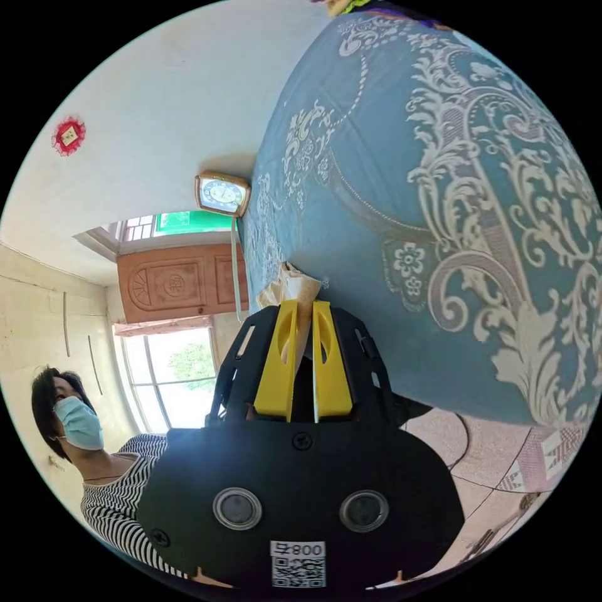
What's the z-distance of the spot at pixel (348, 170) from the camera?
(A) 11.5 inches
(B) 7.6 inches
(A) 11.5 inches

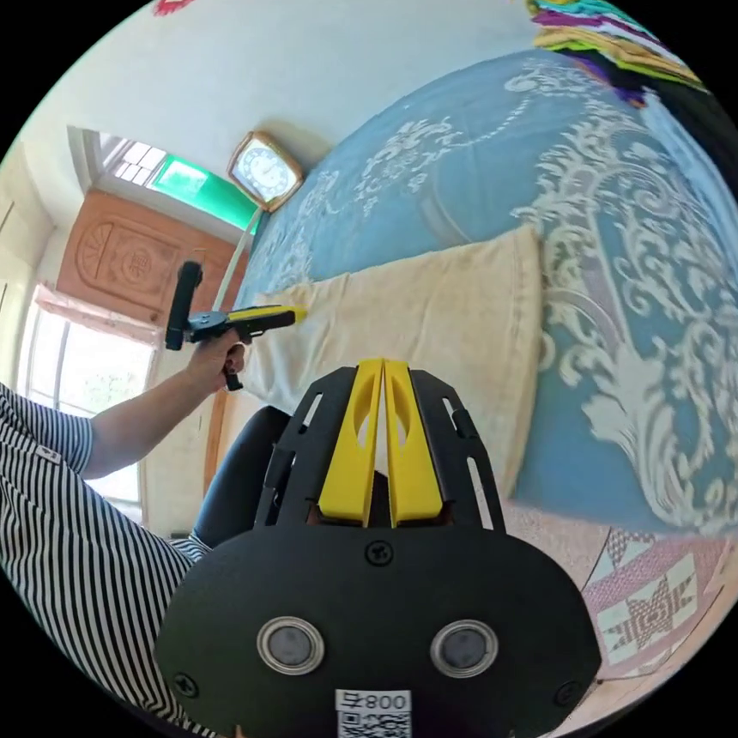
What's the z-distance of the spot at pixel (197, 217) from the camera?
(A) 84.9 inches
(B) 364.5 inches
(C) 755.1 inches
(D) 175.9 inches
(A) 84.9 inches

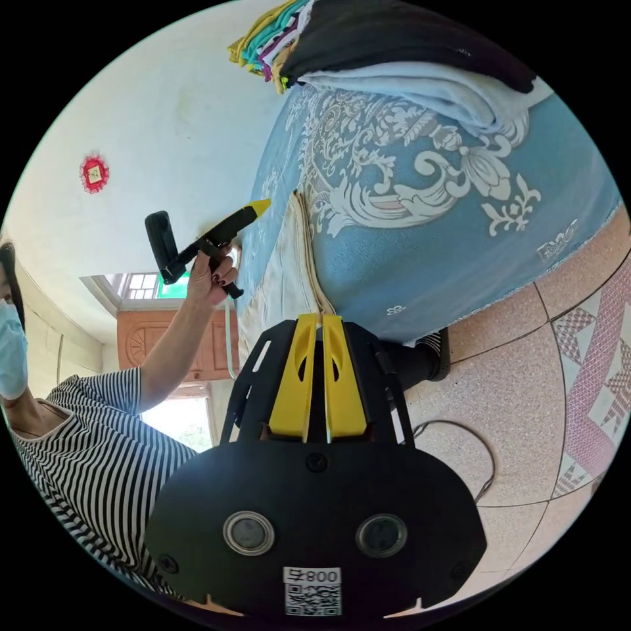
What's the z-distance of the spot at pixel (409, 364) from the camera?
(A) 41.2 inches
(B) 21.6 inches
(B) 21.6 inches

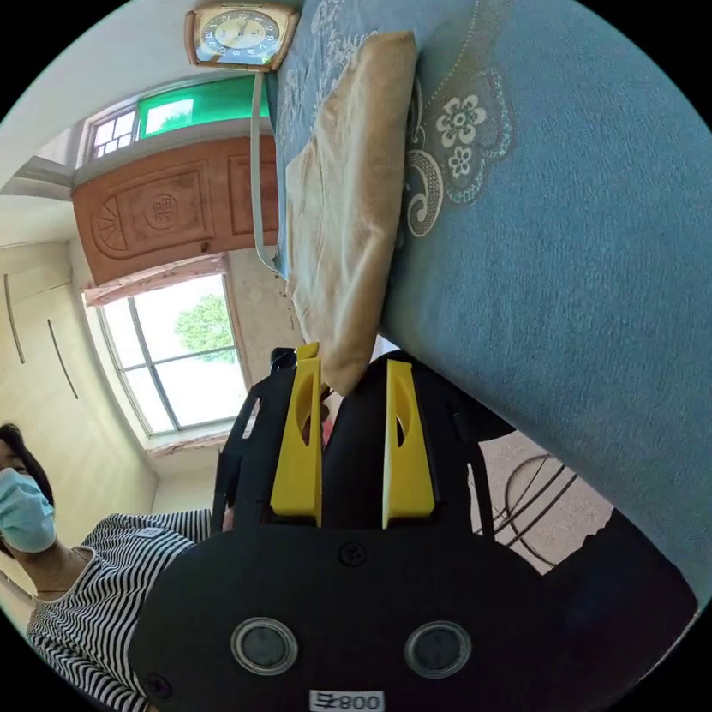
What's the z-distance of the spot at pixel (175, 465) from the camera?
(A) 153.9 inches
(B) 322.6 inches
(A) 153.9 inches

